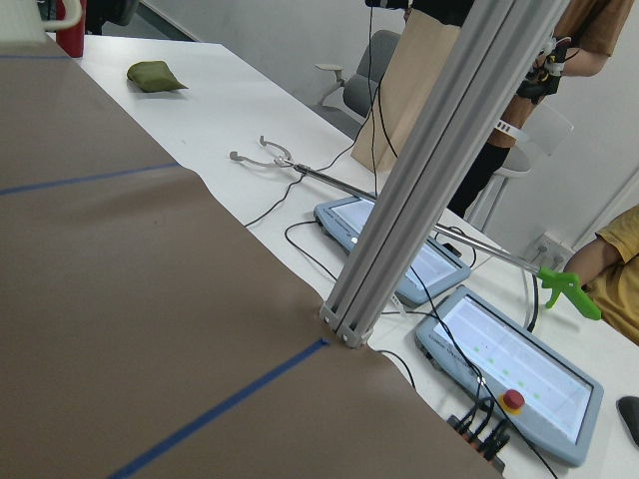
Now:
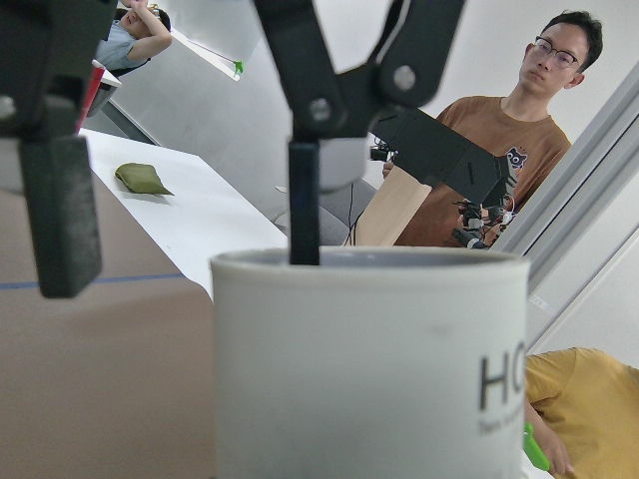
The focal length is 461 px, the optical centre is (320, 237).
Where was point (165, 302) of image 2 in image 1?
[155, 192]
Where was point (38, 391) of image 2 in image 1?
[20, 281]
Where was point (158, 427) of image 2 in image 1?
[137, 303]
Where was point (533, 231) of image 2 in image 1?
[483, 39]
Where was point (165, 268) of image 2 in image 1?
[158, 160]
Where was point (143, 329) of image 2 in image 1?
[129, 218]
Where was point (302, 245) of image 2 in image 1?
moved
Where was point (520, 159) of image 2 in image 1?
out of view
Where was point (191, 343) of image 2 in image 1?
[180, 227]
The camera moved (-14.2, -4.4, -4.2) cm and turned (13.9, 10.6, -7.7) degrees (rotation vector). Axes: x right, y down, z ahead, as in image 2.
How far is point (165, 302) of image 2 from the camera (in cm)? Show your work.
In image 1: (155, 192)
Lens distortion: small
Without the rotation = (155, 192) rotated by (-13.9, -10.6, 7.7) degrees = (51, 275)
Disparity in x = 51 − 165 = -114 px
Pixels from centre = 51 − 320 = -269 px
Depth = (focal length × move right − pixels from centre × move ahead) / disparity = (461 × (-14.2) − (-269) × (-4.2)) / (-114) = (-6546.2 − 1129.8) / (-114) = -7676 / (-114) = 67.3 cm
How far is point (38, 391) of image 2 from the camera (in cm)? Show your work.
In image 1: (20, 281)
Lens distortion: small
Without the rotation = (20, 281) rotated by (-13.9, -10.6, 7.7) degrees = (-152, 359)
Disparity in x = -152 − 38 = -190 px
Pixels from centre = -152 − 320 = -472 px
Depth = (focal length × move right − pixels from centre × move ahead) / disparity = (461 × (-14.2) − (-472) × (-4.2)) / (-190) = (-6546.2 − 1982.4) / (-190) = -8528.6 / (-190) = 44.9 cm
